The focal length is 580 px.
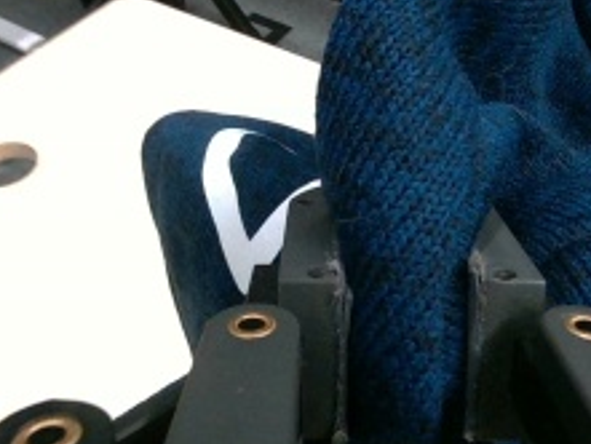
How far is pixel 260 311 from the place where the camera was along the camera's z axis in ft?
0.245

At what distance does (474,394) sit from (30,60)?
56.0cm

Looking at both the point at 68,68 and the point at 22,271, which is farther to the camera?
the point at 68,68

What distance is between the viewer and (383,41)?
7.9 centimetres

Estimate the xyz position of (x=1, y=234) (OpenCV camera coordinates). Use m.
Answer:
(-0.203, 0.008, 0.417)

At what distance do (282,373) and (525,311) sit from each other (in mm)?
35

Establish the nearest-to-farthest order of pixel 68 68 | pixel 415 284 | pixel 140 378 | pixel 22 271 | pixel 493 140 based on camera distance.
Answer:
1. pixel 415 284
2. pixel 493 140
3. pixel 140 378
4. pixel 22 271
5. pixel 68 68

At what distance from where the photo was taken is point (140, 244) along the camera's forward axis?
1.368 ft

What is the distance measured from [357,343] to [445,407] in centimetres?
1.5

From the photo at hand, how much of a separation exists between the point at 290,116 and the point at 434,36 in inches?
17.15

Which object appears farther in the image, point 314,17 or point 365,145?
point 314,17

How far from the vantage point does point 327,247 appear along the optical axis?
8.7 cm

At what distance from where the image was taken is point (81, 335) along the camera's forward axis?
372mm

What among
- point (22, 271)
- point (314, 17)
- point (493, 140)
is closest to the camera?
point (493, 140)

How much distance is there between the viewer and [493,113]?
0.104 m

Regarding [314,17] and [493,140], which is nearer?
[493,140]

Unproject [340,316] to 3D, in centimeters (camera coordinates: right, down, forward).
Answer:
(0.6, 1.3, 8.0)

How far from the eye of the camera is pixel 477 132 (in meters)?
0.088

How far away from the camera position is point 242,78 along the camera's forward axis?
1.768 feet

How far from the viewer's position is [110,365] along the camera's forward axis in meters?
0.360

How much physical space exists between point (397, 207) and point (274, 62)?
503mm

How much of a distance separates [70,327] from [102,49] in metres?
0.295

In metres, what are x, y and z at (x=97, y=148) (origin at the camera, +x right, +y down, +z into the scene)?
(-0.158, -0.059, 0.474)
